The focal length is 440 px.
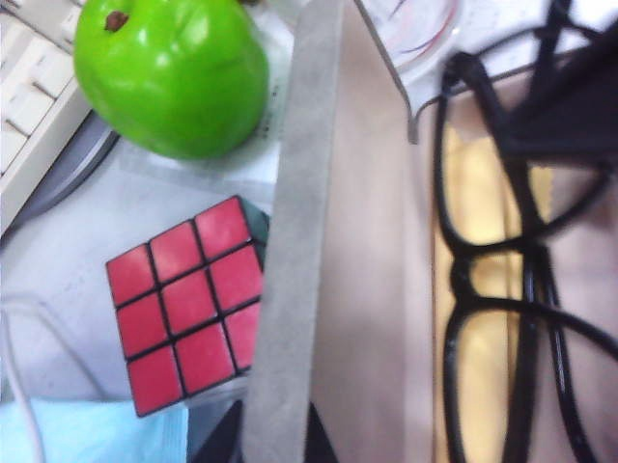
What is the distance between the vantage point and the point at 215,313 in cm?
13.8

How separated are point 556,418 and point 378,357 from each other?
0.189 feet

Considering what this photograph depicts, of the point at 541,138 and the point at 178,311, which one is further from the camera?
the point at 178,311

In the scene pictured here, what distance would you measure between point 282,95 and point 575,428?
0.582 feet

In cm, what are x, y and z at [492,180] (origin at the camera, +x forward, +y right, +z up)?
(15.5, 6.2, 1.8)

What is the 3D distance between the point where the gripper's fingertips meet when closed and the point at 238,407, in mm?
9

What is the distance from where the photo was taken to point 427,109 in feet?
0.567

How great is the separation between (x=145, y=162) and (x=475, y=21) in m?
0.176

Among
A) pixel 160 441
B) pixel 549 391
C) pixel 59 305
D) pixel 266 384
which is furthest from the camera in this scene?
pixel 59 305

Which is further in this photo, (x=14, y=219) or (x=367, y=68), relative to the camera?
(x=14, y=219)

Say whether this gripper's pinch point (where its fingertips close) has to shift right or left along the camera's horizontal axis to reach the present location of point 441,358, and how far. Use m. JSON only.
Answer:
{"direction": "right", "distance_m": 0.050}

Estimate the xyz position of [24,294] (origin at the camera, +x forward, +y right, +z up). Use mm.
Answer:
(243, -162, -34)

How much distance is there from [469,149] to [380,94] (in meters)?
0.041

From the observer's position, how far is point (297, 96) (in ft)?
0.373

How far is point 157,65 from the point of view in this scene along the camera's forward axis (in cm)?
16.4

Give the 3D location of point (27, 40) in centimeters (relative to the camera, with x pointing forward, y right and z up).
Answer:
(23.0, -15.2, 10.1)

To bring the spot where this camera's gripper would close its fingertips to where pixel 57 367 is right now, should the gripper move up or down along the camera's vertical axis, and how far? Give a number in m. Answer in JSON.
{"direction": "down", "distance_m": 0.031}

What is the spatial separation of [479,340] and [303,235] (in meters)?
0.079

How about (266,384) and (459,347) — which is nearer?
(266,384)

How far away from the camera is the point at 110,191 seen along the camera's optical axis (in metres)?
0.242

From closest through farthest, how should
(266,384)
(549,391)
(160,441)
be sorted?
(266,384), (549,391), (160,441)

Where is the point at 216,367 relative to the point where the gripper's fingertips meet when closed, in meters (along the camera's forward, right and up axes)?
(0.039, -0.021, -0.003)

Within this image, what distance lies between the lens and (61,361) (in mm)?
224

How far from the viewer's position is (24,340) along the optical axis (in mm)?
235

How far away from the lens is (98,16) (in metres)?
0.172

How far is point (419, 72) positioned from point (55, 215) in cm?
21.0

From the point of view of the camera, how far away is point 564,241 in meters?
0.143
